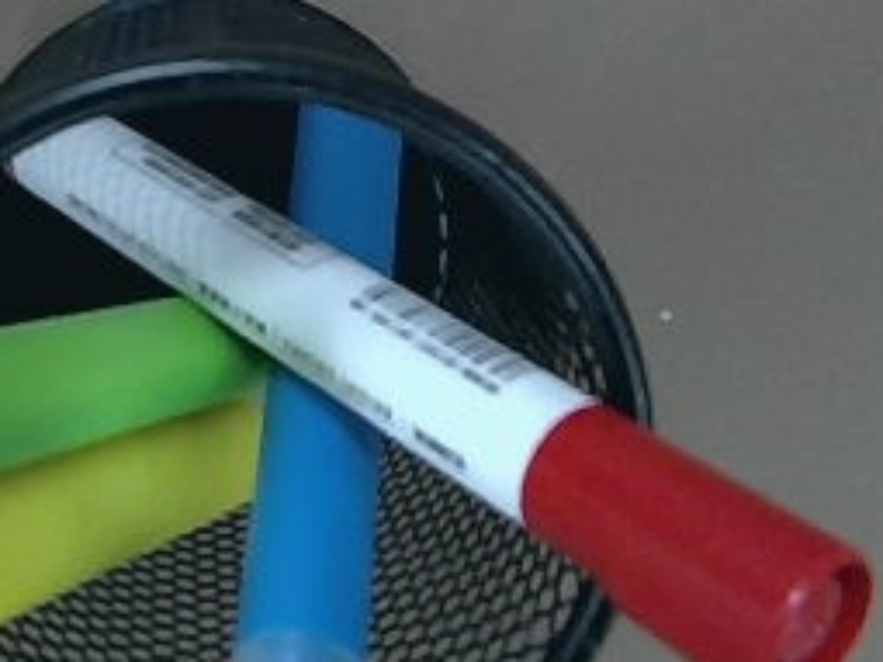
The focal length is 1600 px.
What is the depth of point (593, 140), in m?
0.257
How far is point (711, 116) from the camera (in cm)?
25.7
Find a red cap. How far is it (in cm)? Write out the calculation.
Pixel: (718, 566)
Edges: (531, 469), (846, 650)
Size in the image = sqrt((846 - 531)^2 + (650 - 469)^2) = 363 px
Real size ≈ 3.2 cm
Distance = focal length * real size / size in the image = 1600 * 3.2 / 363 = 14.1 cm
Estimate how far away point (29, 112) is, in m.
0.155
